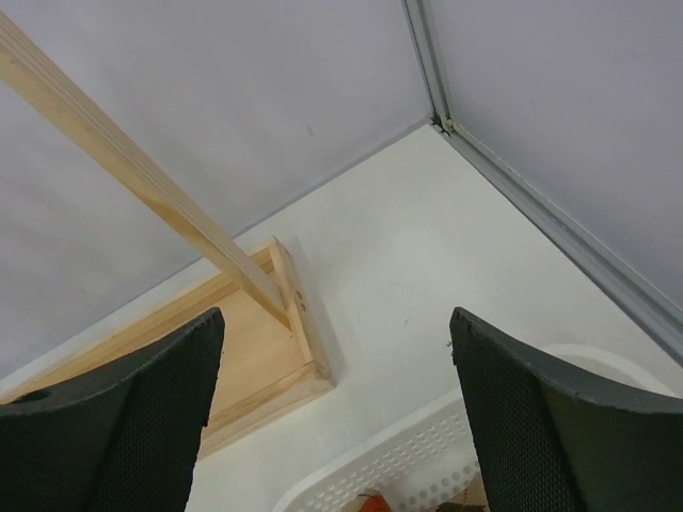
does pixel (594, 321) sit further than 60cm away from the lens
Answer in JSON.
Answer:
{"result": false}
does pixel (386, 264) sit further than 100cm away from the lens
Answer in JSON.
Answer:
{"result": false}
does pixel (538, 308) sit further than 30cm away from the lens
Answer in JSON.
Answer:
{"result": true}
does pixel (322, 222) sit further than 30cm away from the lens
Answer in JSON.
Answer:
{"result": true}
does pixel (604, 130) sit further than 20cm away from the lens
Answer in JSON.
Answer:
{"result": true}
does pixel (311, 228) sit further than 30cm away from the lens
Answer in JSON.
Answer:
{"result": true}
